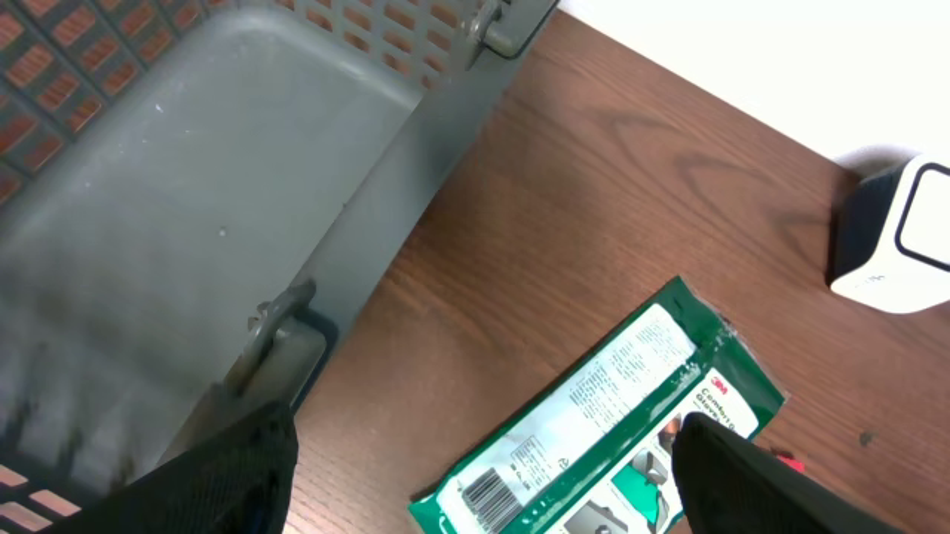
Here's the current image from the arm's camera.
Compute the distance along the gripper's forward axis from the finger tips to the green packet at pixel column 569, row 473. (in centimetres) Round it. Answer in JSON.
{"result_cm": 18}
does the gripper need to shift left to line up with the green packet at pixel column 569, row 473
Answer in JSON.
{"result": false}
